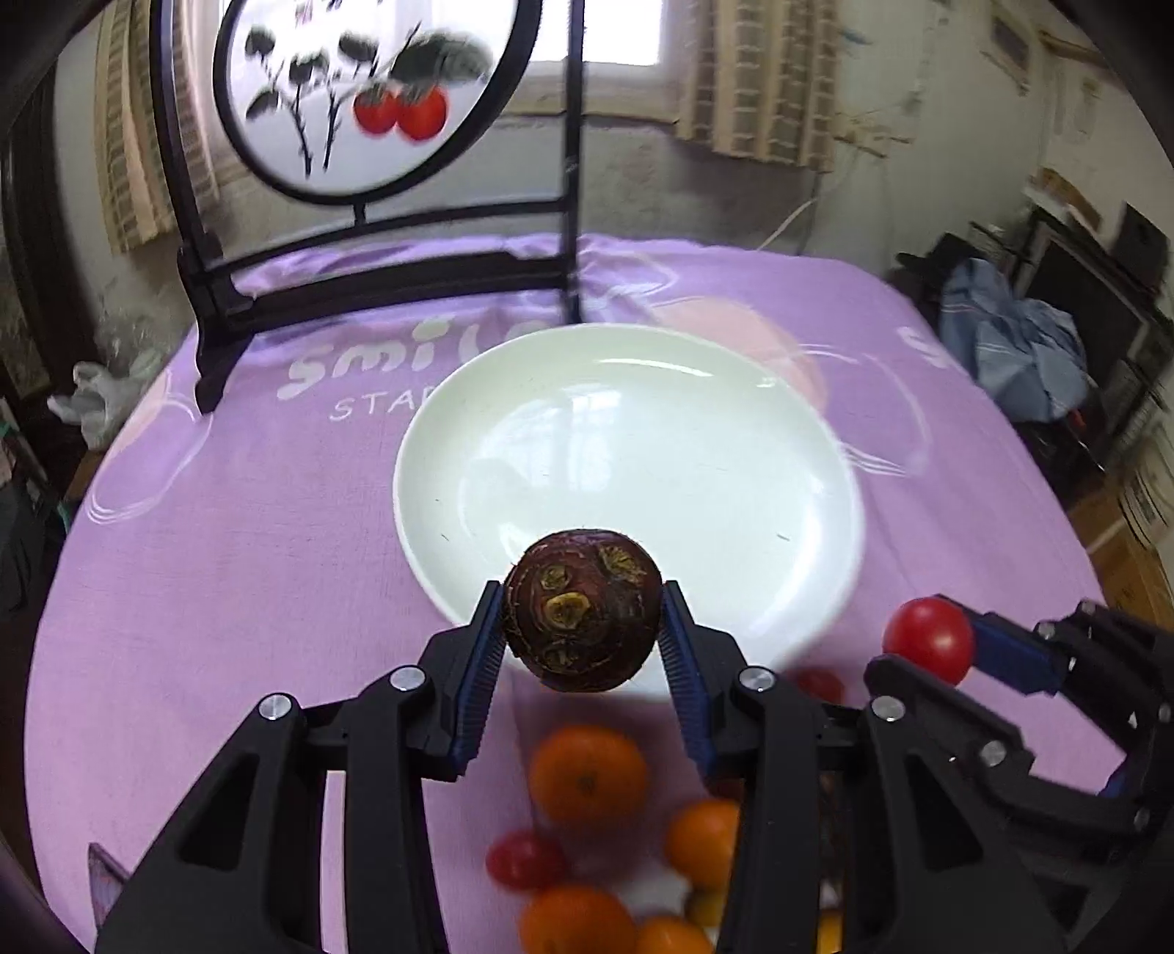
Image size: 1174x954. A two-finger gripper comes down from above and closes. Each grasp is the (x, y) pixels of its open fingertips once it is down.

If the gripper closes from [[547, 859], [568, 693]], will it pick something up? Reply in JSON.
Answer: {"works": true}

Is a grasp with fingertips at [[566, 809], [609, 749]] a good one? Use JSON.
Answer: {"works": false, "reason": "too_narrow"}

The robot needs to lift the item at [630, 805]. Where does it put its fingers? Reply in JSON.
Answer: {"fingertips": [[547, 844], [625, 713]]}

